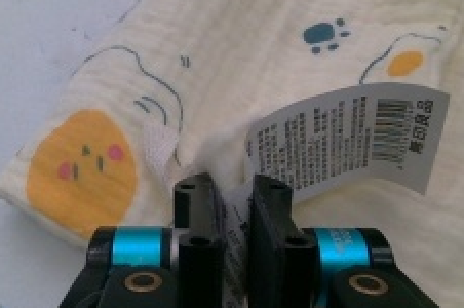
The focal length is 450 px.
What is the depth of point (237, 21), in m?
0.161
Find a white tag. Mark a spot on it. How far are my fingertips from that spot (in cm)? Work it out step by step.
Where the fingertips would meet: at (223, 220), depth ≈ 11.4 cm
White tag: at (345, 140), depth ≈ 10.6 cm
Ahead = object depth - fingertip depth = 10.6 - 11.4 = -0.8 cm
Right of the fingertips ≈ 2.9 cm
Down from the fingertips ≈ -1.9 cm
Distance = √(ahead² + right² + down²) = √((-0.8)² + 2.9² + (-1.9)²) = 3.6 cm
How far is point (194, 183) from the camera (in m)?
0.098
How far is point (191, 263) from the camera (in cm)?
7.6
